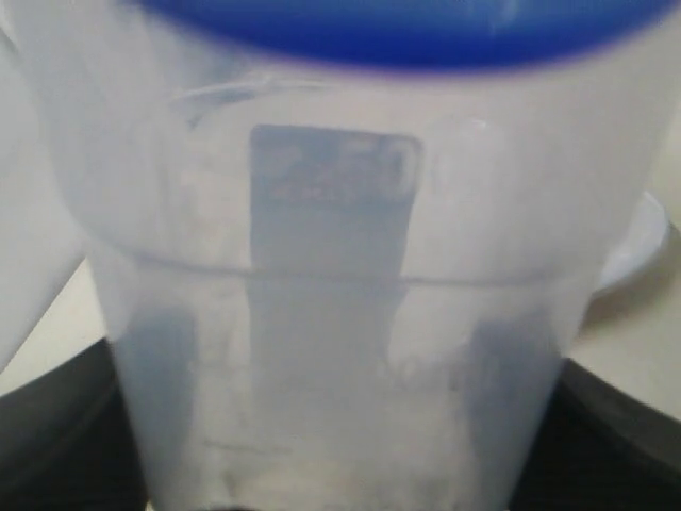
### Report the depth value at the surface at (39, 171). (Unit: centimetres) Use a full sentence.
The camera is separated from the surface at (39, 171) by 60.7 cm.

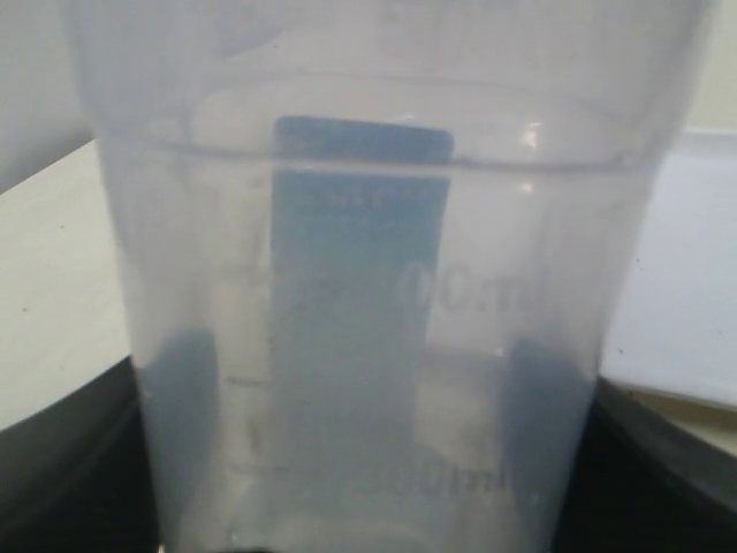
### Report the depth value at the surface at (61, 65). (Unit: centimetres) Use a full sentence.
The camera is separated from the surface at (61, 65) by 40.3 cm.

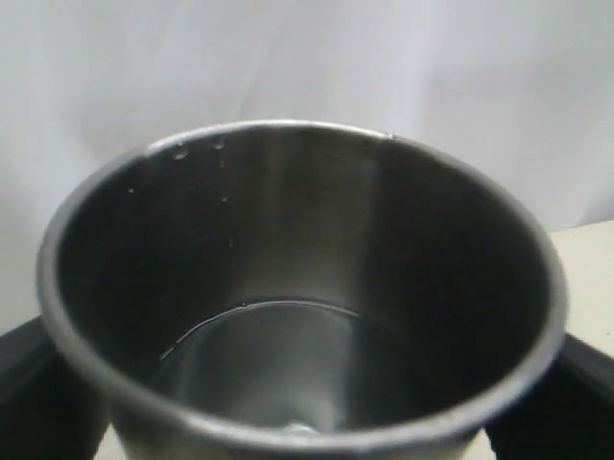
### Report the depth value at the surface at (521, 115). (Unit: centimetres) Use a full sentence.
The camera is separated from the surface at (521, 115) by 28.7 cm.

